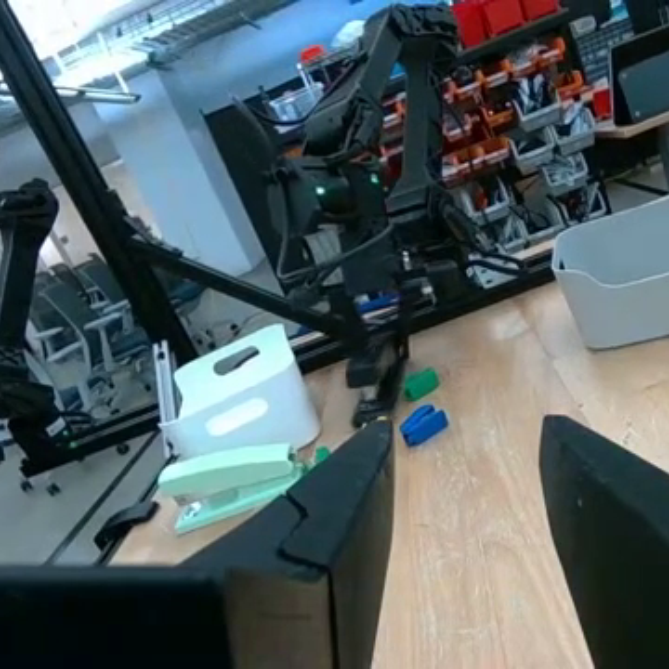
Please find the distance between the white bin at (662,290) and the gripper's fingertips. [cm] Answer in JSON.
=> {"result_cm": 42.4}
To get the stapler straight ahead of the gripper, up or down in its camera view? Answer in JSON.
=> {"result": "down"}
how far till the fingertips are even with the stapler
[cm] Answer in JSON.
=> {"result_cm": 33.0}
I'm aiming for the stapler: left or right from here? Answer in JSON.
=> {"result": "left"}
